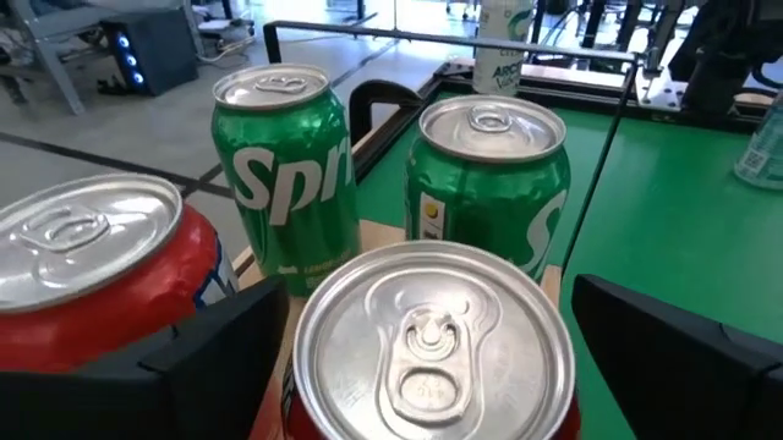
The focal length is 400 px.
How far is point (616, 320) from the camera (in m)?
0.089
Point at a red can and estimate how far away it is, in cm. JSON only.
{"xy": [115, 267], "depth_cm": 9.8}
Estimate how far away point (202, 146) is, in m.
2.217
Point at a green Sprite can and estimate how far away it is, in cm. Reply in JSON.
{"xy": [278, 117], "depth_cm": 17.5}
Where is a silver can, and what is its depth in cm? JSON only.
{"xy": [433, 352], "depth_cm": 7.8}
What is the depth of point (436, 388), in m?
0.073
